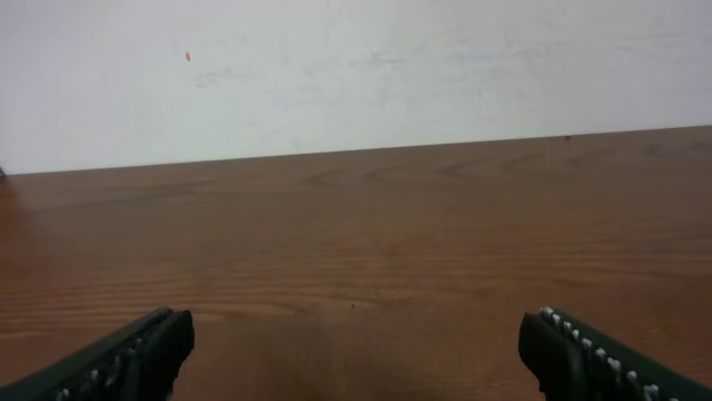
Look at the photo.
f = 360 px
Straight-line distance, the pale wall at (356,67) to point (181,165)? Report lengths in millimeters. No need to be exact. Spell it out.
=> Three hundred seventeen millimetres.
The pale wall at (356,67) vs point (570,355): is the first one farther from the camera?
=> Yes.
Where along the depth axis is point (148,110), counting from the camera? Report lengths in millimeters. No need to be exact. Spell it out.
=> Five hundred thirty-three millimetres.
